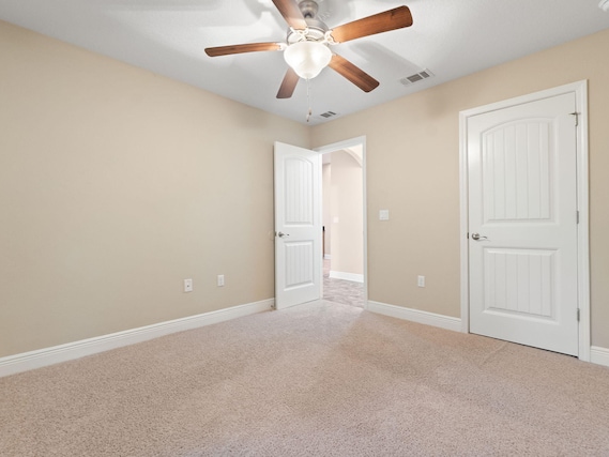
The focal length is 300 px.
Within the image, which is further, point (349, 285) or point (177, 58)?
point (349, 285)

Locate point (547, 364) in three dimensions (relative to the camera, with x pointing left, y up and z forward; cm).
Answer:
(-176, -99, 214)

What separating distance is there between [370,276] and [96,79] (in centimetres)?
326

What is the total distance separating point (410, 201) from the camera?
127 inches

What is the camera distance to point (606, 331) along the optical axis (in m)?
2.13

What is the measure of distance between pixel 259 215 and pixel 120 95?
1.77 metres

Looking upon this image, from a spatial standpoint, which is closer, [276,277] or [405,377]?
[405,377]

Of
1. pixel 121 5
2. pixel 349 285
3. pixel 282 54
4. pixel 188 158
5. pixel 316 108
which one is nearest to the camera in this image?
pixel 121 5

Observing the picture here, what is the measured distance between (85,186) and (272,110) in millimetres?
2174

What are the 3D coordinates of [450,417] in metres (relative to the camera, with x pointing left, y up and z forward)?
(-0.76, -0.99, 1.54)

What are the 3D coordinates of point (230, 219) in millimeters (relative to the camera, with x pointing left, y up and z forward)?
(824, 96, 3338)

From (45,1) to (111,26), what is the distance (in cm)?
35

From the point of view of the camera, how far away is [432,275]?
3.04 metres

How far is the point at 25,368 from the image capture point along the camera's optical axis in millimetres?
2102

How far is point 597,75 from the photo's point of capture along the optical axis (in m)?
2.15

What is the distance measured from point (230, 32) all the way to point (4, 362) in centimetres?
276

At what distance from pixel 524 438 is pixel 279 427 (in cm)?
116

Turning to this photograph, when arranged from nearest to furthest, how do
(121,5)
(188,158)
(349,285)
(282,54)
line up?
(121,5) → (282,54) → (188,158) → (349,285)

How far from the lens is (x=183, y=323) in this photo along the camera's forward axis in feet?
9.60

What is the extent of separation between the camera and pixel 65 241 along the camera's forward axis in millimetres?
2283

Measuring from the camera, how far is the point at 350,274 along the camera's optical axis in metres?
5.77

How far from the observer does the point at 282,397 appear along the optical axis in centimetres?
175

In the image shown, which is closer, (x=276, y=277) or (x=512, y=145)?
(x=512, y=145)
